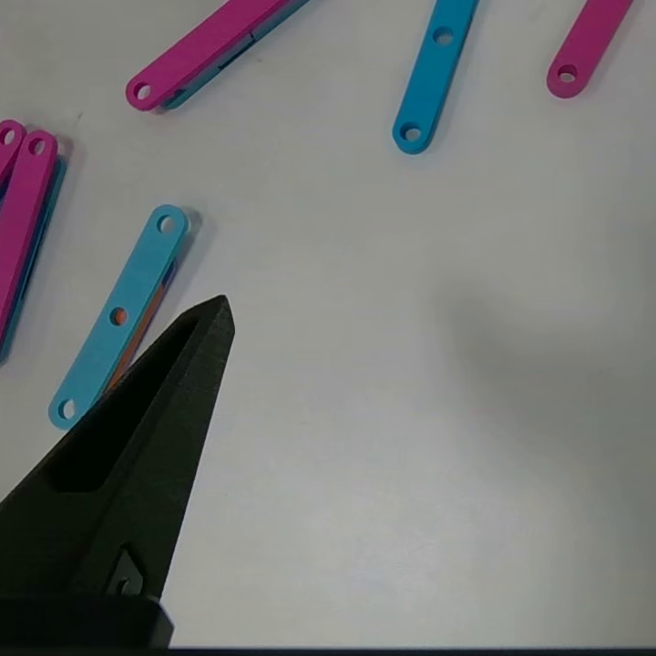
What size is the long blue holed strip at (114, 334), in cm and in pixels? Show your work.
True size ~ 11.7 cm
Endpoints: (65, 428), (181, 210)
Apparent size = sqrt((181 - 65)**2 + (428 - 210)**2) = 247 px
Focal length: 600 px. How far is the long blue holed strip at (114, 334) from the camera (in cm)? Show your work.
Depth = focal length * true size / apparent size = 600 * 11.7 / 247 = 28.4 cm
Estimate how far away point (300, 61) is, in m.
0.300
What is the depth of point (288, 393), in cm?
27.5
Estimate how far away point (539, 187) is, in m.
0.269
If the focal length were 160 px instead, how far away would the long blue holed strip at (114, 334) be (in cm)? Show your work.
Depth = focal length * true size / apparent size = 160 * 11.7 / 247 = 7.6 cm
